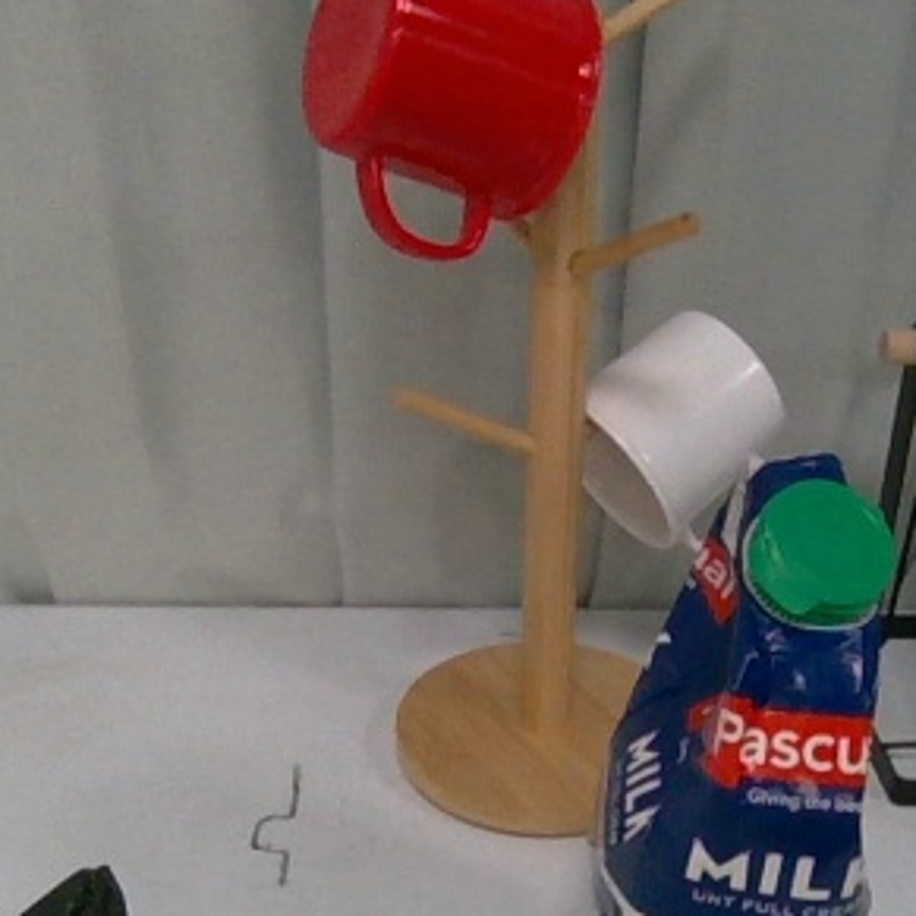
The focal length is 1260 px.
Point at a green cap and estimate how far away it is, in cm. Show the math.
Position in the image: (823, 549)
Opposite edges: (756, 522), (885, 586)
Size in pixels = sqrt((885 - 756)^2 + (586 - 522)^2) = 144 px
Actual size ≈ 3.0 cm
Distance = focal length * actual size / size in pixels = 1260 * 3.0 / 144 = 26.2 cm
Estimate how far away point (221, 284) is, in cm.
52.0
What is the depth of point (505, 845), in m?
0.48
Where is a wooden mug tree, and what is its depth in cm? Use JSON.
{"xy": [508, 725], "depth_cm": 52.8}
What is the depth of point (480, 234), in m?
0.40
